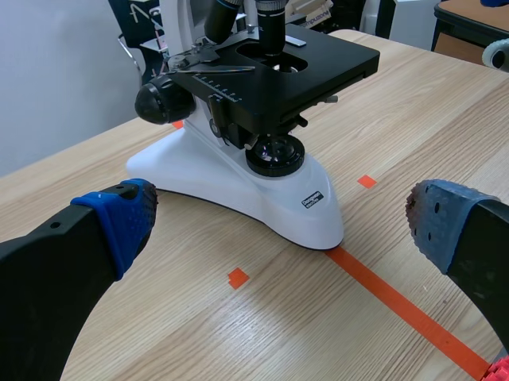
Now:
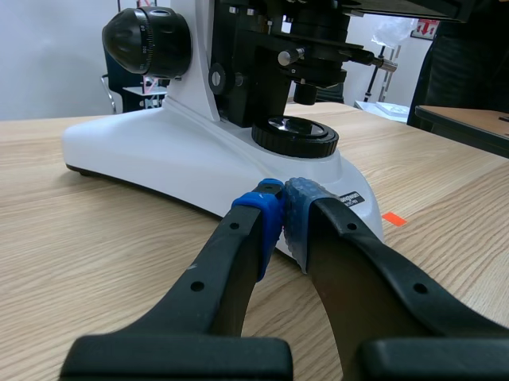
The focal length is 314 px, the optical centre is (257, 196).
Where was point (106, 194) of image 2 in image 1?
[165, 201]
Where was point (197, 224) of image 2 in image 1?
[224, 215]
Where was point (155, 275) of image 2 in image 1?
[206, 257]
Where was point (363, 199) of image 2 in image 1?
[322, 196]
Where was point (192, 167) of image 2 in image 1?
[213, 184]
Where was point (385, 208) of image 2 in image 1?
[362, 171]
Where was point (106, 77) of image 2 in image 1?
[122, 36]
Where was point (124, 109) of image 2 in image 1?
[147, 66]
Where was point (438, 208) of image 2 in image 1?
[409, 161]
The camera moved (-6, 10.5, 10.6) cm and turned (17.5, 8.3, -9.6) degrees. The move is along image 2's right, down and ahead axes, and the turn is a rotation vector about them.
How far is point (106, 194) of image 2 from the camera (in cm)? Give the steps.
Same point in image 1: (165, 201)
Lens distortion: small
With the camera's turn undone = (165, 201) rotated by (-17.5, -8.3, 9.6) degrees = (99, 282)
Shift in y = 282 - 194 = 88 px
Pixels from centre = 282 - 196 = 86 px
Depth = (focal length * move down - pixels from centre * move ahead) / shift = (314 * 10.5 - 86 * 10.6) / 88 = (3297 - 911.6) / 88 = 2385.4 / 88 = 27.1 cm
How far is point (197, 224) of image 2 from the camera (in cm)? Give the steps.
Same point in image 1: (224, 215)
Lens distortion: small
With the camera's turn undone = (224, 215) rotated by (-17.5, -8.3, 9.6) degrees = (161, 307)
Shift in y = 307 - 224 = 83 px
Pixels from centre = 307 - 196 = 111 px
Depth = (focal length * move down - pixels from centre * move ahead) / shift = (314 * 10.5 - 111 * 10.6) / 83 = (3297 - 1176.6) / 83 = 2120.4 / 83 = 25.5 cm
